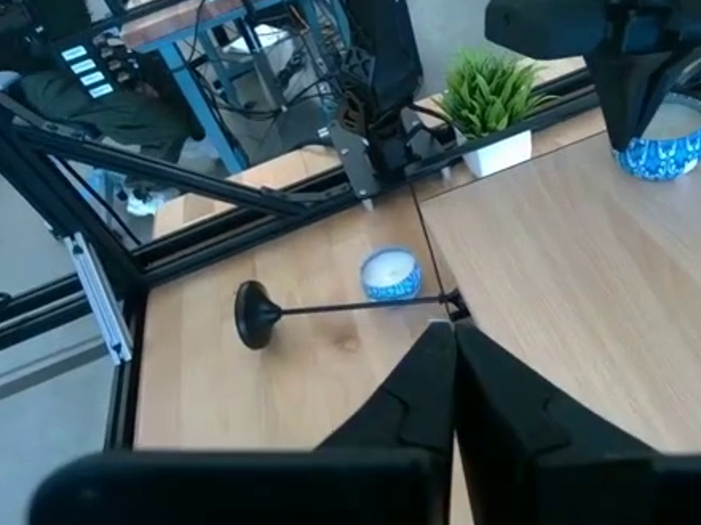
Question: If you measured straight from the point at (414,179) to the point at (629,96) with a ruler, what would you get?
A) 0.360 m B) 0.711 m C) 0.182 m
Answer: A)

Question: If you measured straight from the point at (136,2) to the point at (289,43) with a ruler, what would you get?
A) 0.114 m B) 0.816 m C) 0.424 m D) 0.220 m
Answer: B)

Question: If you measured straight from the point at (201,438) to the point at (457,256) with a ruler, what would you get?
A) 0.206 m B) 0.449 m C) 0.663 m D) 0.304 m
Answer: D)

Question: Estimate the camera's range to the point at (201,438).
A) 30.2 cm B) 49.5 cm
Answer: B)

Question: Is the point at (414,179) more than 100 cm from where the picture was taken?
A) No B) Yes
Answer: A)

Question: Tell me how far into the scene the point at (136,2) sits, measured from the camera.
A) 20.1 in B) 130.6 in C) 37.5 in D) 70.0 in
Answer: D)

